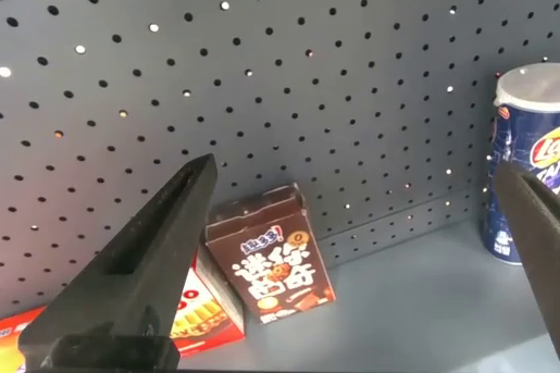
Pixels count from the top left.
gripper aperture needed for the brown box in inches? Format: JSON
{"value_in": 3.6}
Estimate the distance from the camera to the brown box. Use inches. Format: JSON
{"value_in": 13.7}
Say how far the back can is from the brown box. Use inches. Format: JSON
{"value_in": 10.1}
